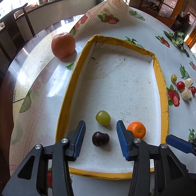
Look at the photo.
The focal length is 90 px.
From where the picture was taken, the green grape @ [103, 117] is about 151mm away.
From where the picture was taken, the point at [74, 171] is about 94mm away.
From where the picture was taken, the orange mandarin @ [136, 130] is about 137mm away.
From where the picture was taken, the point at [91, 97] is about 187mm away.
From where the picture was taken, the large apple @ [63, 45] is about 192mm away.
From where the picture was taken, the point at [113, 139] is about 156mm away.
